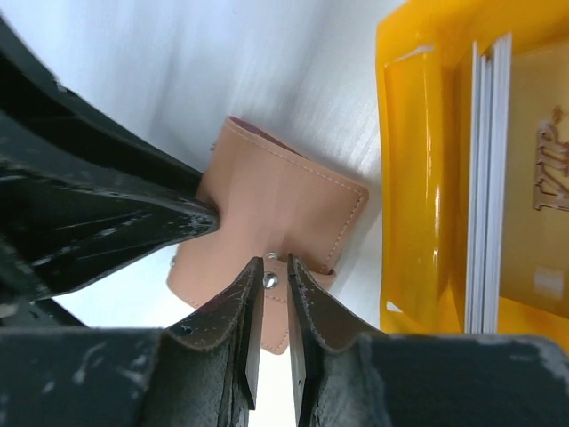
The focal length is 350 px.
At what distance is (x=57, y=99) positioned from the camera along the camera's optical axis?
0.137 m

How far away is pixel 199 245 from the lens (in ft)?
0.613

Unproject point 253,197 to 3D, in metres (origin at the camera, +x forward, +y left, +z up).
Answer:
(0.168, 0.015, 0.009)

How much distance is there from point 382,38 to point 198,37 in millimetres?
105

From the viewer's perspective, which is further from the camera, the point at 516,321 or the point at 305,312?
the point at 516,321

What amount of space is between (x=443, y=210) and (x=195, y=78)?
14.3 centimetres

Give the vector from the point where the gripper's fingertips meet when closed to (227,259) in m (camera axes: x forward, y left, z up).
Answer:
(0.033, 0.026, -0.002)

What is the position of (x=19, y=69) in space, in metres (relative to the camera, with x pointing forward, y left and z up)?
(0.125, 0.096, 0.053)

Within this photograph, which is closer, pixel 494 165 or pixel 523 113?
pixel 494 165

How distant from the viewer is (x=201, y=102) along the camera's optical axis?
0.188m

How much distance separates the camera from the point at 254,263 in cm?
13.3

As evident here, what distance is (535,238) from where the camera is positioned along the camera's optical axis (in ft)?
0.388

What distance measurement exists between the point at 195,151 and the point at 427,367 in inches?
7.19

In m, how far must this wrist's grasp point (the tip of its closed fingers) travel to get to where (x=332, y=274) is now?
0.033

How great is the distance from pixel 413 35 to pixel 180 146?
0.138 metres

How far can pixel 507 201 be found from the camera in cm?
12.3

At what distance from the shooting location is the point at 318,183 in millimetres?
156

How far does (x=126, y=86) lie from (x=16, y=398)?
0.210 metres

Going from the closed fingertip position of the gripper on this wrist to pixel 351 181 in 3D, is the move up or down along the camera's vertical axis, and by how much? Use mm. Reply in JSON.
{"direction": "up", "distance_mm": 35}

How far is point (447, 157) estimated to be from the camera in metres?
0.110

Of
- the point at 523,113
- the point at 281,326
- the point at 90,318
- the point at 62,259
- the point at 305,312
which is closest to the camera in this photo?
the point at 305,312

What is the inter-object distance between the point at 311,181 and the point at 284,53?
6.3 centimetres

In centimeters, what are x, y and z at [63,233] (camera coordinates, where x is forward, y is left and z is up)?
(14.3, 9.2, -0.7)

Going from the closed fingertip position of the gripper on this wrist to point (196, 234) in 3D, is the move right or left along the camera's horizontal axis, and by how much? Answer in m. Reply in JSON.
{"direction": "left", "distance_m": 0.040}

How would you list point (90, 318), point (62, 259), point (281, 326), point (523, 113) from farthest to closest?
1. point (90, 318)
2. point (281, 326)
3. point (62, 259)
4. point (523, 113)

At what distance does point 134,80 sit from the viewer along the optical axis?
0.661 ft

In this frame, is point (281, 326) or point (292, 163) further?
point (281, 326)
